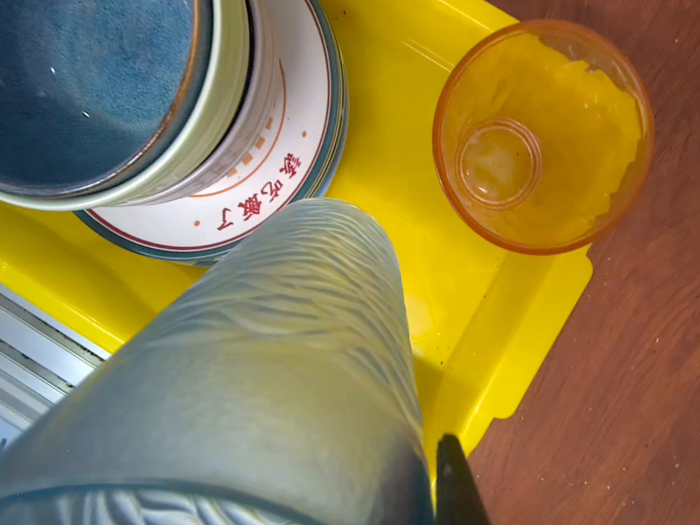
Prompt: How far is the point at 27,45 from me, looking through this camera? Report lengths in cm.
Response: 24 centimetres

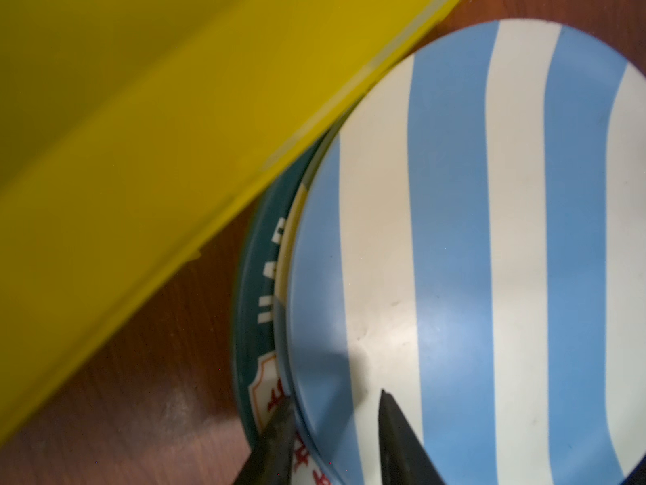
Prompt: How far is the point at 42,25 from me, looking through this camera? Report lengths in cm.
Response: 10 centimetres

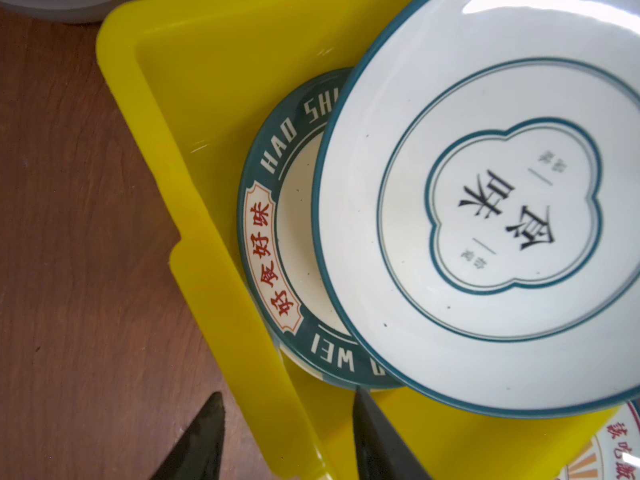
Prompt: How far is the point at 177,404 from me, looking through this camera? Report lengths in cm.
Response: 16 centimetres

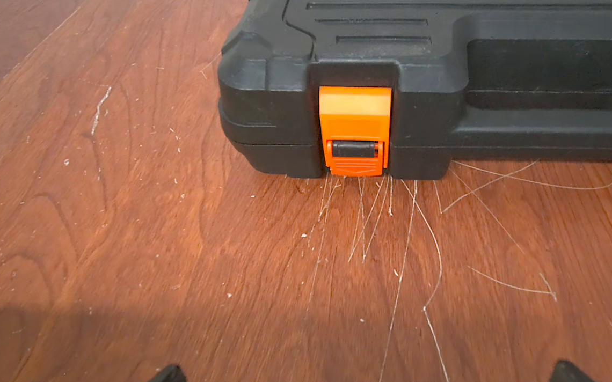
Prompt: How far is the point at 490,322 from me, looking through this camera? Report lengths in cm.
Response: 16 centimetres

